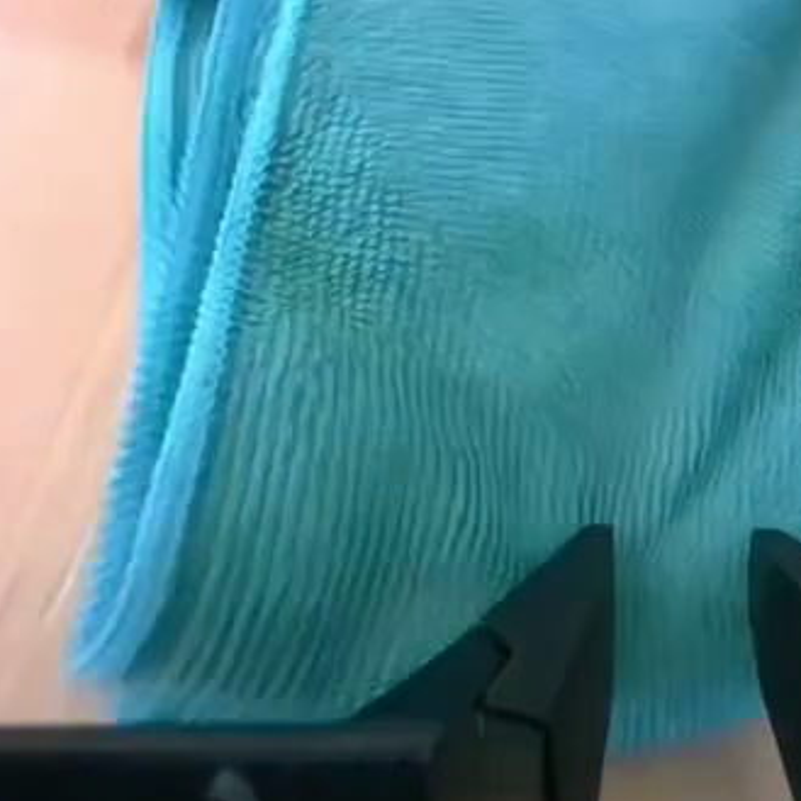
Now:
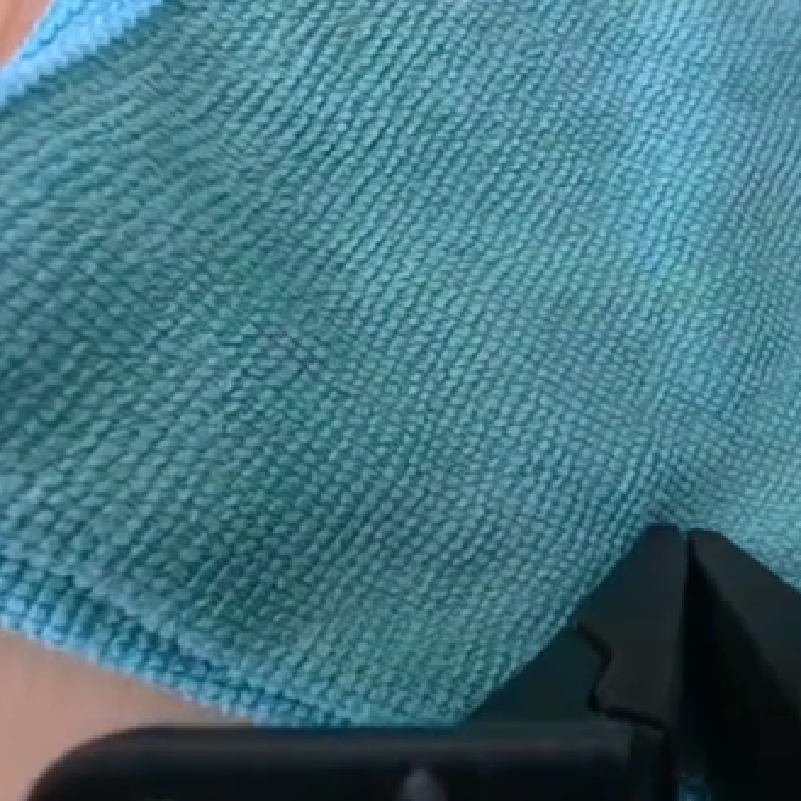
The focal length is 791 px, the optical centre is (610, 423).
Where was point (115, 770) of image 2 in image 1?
on the gripper
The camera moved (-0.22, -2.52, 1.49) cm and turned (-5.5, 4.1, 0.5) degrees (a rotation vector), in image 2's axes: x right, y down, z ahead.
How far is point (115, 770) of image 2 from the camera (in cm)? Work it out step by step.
Match in image 1: it moves with the camera, so can't triangulate
Depth by eye ≈ 3.5 cm
